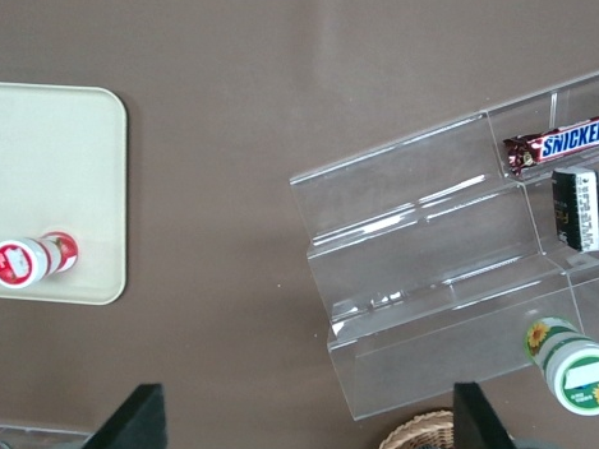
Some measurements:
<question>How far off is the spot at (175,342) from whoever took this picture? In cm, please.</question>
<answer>65 centimeters</answer>
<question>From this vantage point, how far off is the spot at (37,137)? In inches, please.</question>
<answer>25 inches</answer>
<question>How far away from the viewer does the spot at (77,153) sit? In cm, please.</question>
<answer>62 centimeters</answer>
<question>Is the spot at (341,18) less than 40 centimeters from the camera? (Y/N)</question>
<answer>N</answer>
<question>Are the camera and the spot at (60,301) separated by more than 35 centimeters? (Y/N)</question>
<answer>Y</answer>
